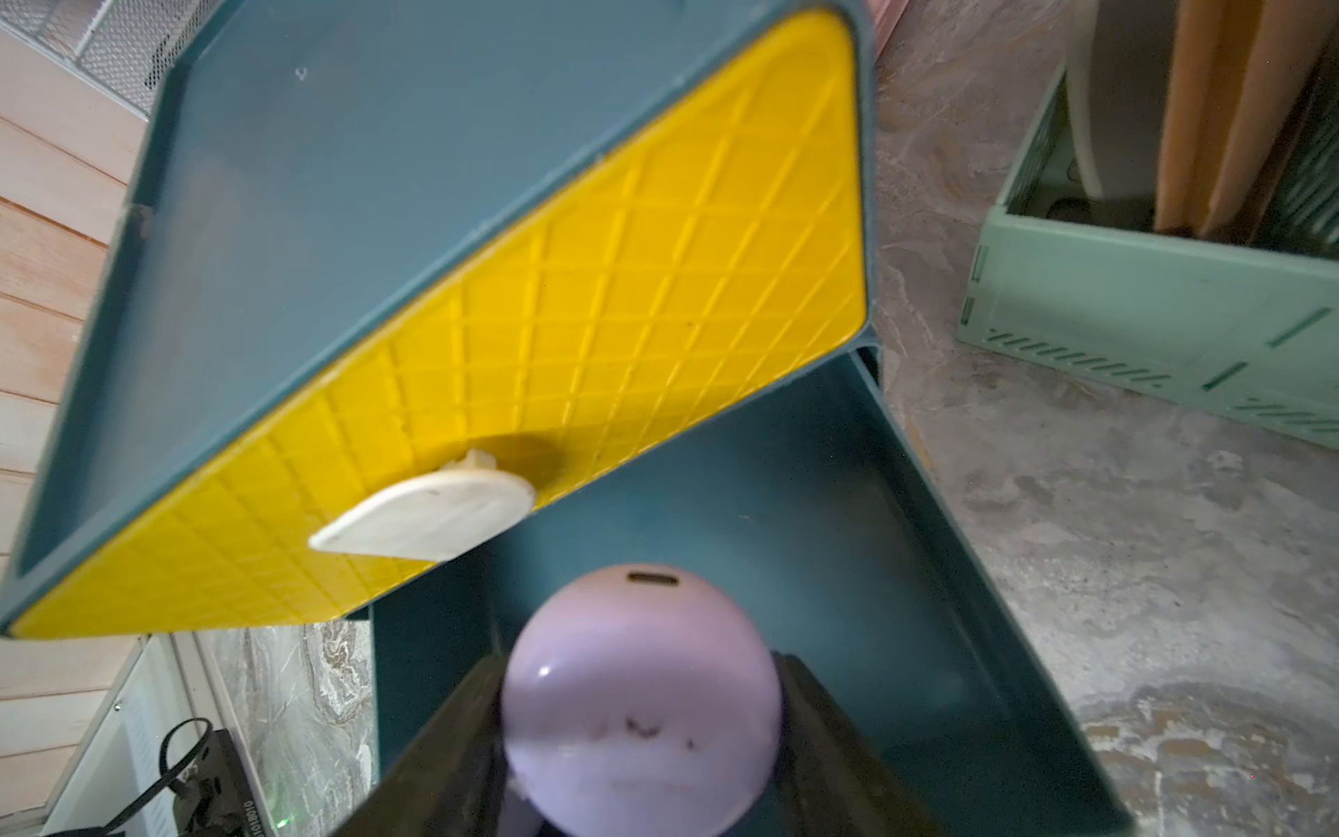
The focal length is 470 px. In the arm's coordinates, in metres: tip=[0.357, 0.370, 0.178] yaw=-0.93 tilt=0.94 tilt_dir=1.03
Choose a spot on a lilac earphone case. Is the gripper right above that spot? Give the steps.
Lilac earphone case: at (636, 695)
Where the gripper would land: (646, 679)
Error right in the picture: about 0.009 m, ignoring height (the point only appears left of the landing spot because of the viewpoint)
Error up in the picture: about 0.001 m
Picture right, in the arm's axes = (cos(yaw), sin(yaw)) = (cos(-0.93), sin(-0.93)) = (0.598, -0.802)
Picture up, in the arm's axes = (-sin(yaw), cos(yaw)) = (0.802, 0.598)
Move = error right * picture right + error up * picture up = 0.009 * (0.598, -0.802) + 0.001 * (0.802, 0.598) = (0.006, -0.007) m
Target = tip + move = (0.357, 0.370) + (0.006, -0.007) = (0.363, 0.363) m
Length of the move = sqrt(0.006^2 + (-0.007)^2) = 0.009 m
Lined up (within 0.02 m)? 0.009 < 0.02, so yes
